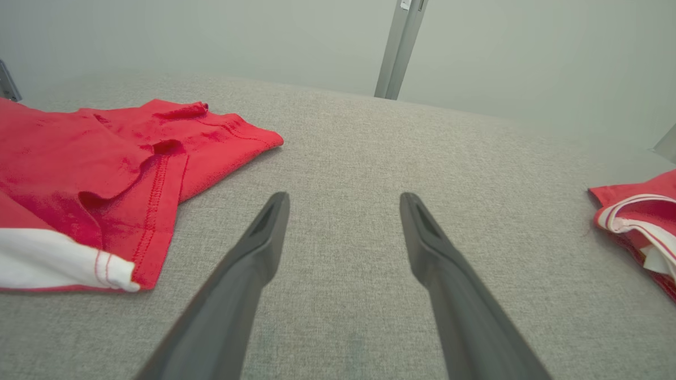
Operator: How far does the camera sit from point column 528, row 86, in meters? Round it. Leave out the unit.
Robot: 0.77
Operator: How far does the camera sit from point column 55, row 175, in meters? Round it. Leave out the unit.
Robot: 0.17
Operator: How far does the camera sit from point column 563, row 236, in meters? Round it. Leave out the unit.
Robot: 0.24
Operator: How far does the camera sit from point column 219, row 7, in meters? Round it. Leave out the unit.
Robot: 0.60
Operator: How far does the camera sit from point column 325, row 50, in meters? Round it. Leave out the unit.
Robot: 0.68
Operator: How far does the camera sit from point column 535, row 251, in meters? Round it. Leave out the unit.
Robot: 0.22
